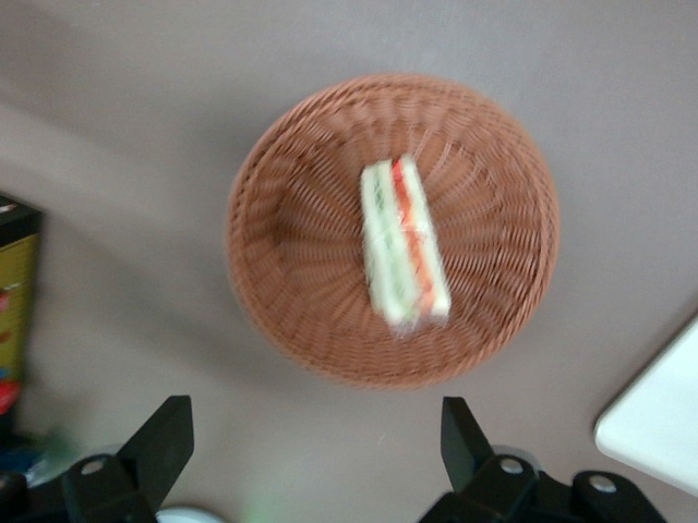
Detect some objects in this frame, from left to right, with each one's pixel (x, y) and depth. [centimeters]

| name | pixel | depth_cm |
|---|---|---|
| yellow black box | [20, 223] | 40.8 |
| brown wicker basket | [293, 224] | 41.7 |
| wrapped sandwich | [406, 277] | 31.7 |
| white tray | [651, 427] | 49.5 |

